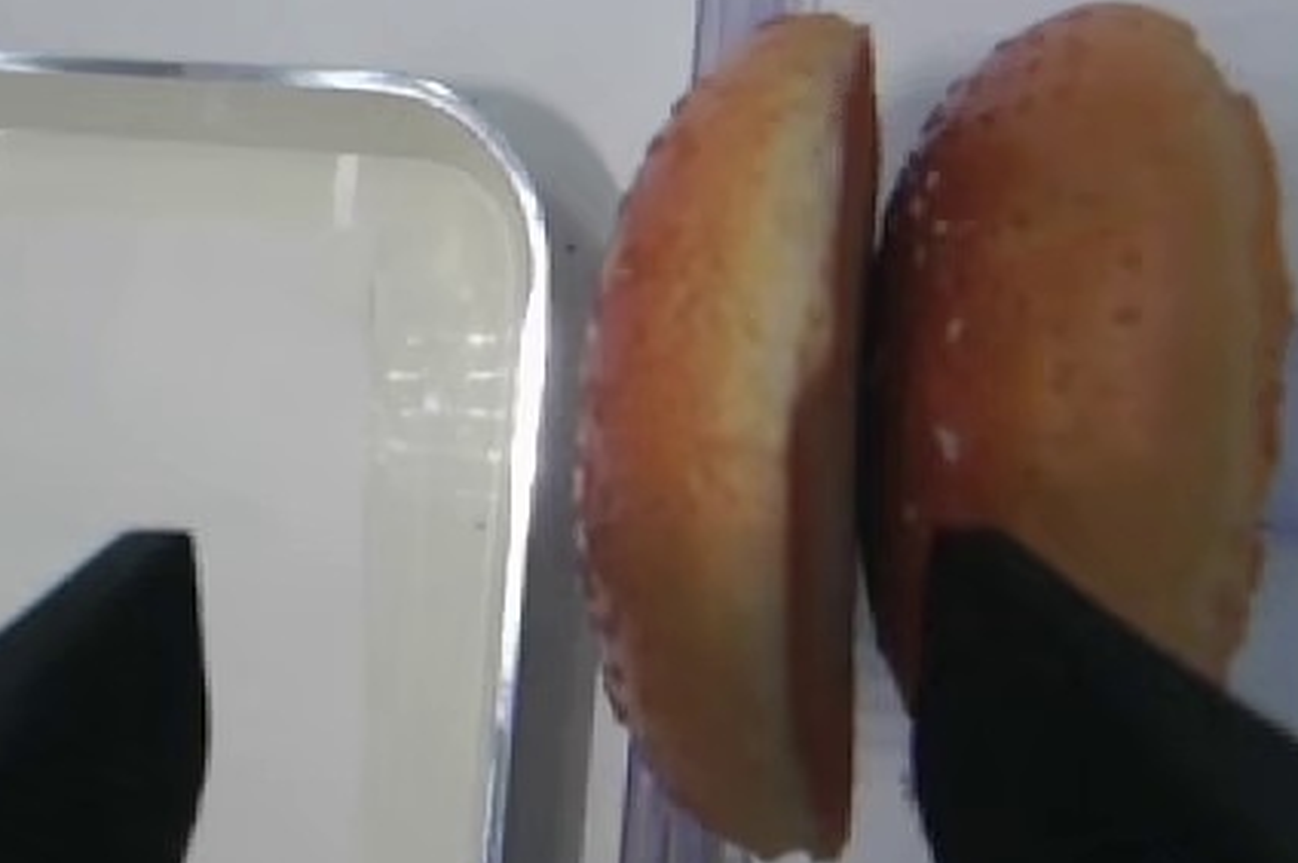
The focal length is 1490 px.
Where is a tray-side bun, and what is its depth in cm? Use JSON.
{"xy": [714, 466], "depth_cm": 12.9}
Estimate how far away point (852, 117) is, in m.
0.15
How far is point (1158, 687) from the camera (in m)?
0.09
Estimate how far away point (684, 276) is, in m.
0.14
